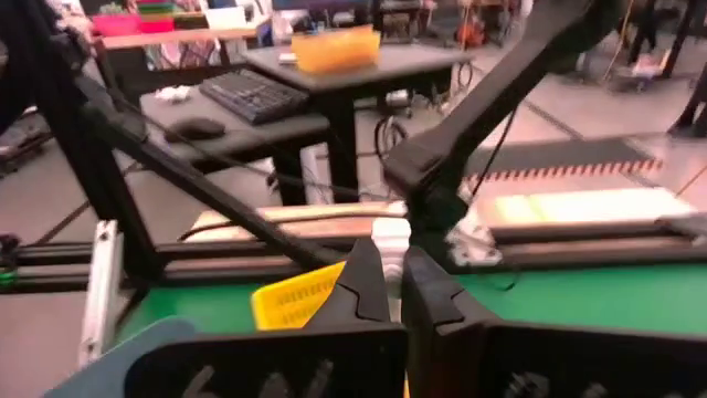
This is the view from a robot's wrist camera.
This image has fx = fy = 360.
sensor-to-spot at pixel [254, 85] distance - 92 cm
extra camera distance the spot at pixel [234, 311] compared to the spot at pixel [59, 121] - 8 cm
the spot at pixel [499, 253] depth (from camera) - 44 cm
the spot at pixel [45, 167] depth value - 275 cm
the spot at pixel [540, 111] depth estimate - 337 cm
the spot at pixel [540, 111] / the spot at pixel [59, 121] distance - 373 cm
camera depth of the spot at pixel [308, 59] - 80 cm
